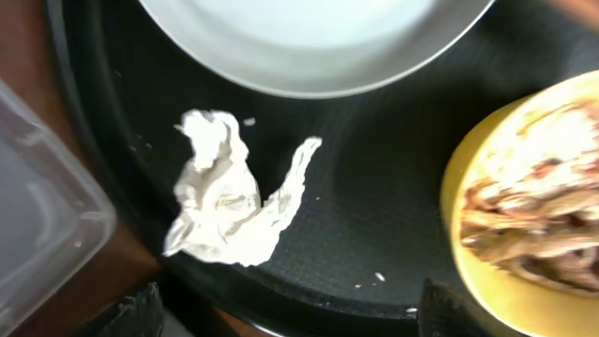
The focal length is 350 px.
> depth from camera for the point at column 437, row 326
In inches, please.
3.3 inches.
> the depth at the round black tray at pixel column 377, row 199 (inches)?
I'd estimate 7.6 inches.
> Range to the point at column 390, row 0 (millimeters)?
I'd say 171 millimeters.
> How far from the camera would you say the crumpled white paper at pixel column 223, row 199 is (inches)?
The camera is 6.1 inches from the crumpled white paper at pixel column 223, row 199.
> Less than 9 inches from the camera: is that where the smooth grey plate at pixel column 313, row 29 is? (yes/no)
yes
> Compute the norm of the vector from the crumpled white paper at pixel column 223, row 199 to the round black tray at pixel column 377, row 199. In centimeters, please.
Looks like 8.7 centimeters.
